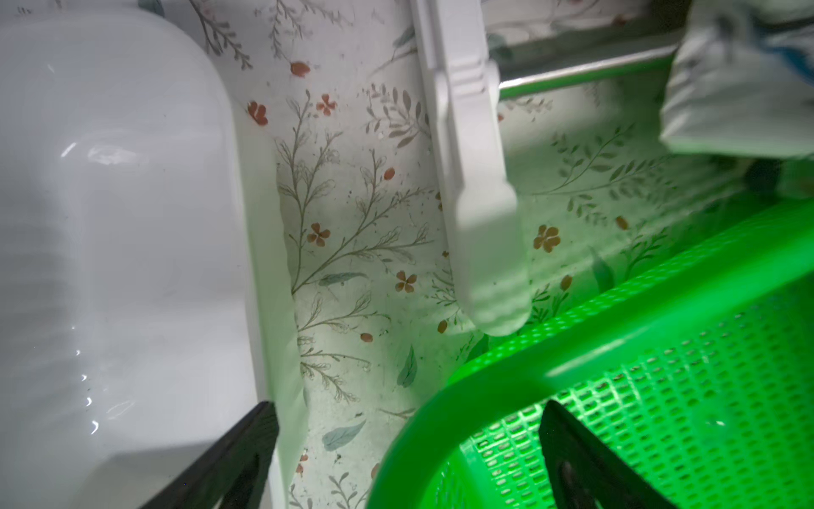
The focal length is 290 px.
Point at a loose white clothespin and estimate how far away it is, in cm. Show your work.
Location: (475, 189)
Endpoints: (437, 170), (504, 160)
Span in the image = √((504 - 437)² + (170 - 160)²) = 68 px
True span ≈ 3.3 cm
Distance from the camera = focal length · true span / span in the image = 290 · 3.3 / 68 = 14.1 cm
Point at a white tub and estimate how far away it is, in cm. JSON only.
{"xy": [110, 220], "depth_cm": 17.6}
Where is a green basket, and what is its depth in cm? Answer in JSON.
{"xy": [639, 374], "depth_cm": 17.6}
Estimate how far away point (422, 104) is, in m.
0.175
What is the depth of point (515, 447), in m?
0.173
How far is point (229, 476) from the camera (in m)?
0.071
